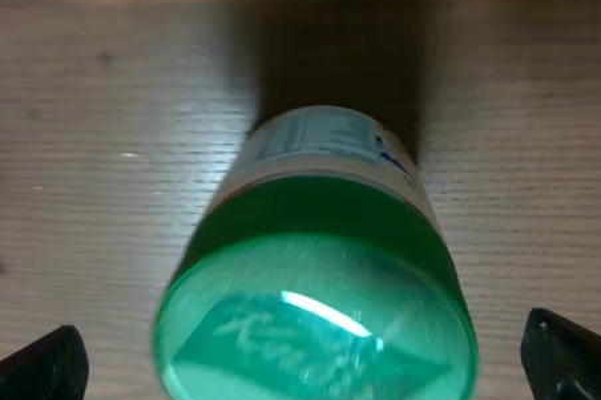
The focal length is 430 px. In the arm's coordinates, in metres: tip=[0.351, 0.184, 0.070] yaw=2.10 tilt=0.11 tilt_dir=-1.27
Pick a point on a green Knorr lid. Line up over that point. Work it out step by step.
Green Knorr lid: pixel (314, 334)
Spot straight below the gripper: (292, 355)
Error right in the picture: about 0.005 m
Error up in the picture: about 0.014 m
Picture right, in the arm's axes = (cos(yaw), sin(yaw)) = (cos(2.10), sin(2.10)) = (-0.505, 0.863)
Picture up, in the arm's axes = (-sin(yaw), cos(yaw)) = (-0.863, -0.505)
Move = error right * picture right + error up * picture up = 0.005 * (-0.505, 0.863) + 0.014 * (-0.863, -0.505) = (-0.015, -0.003) m
Target = tip + move = (0.351, 0.184) + (-0.015, -0.003) = (0.336, 0.181) m
Length of the move = sqrt((-0.015)^2 + (-0.003)^2) = 0.015 m
Already lined up (within 0.02 m)? 0.015 < 0.02, so yes
